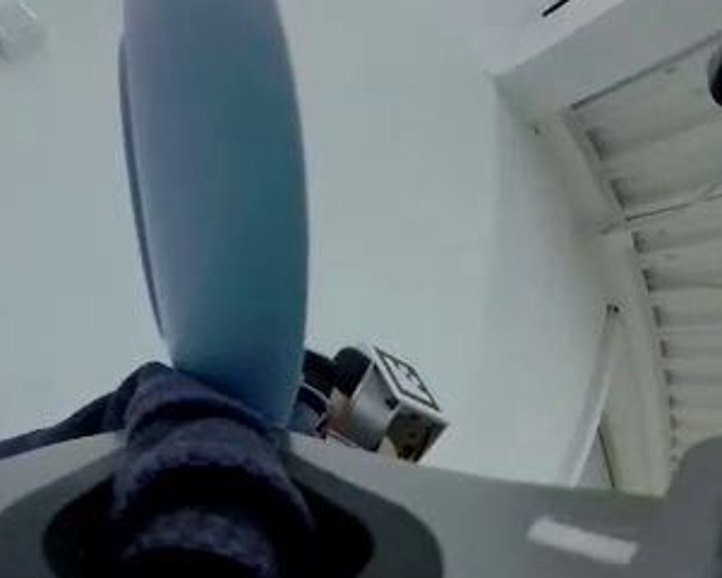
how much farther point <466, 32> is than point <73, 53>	781 millimetres
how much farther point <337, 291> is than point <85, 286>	282 millimetres
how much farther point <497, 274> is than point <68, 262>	652 millimetres
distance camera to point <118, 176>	458 millimetres
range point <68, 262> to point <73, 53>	392 millimetres
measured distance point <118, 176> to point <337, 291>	444 millimetres
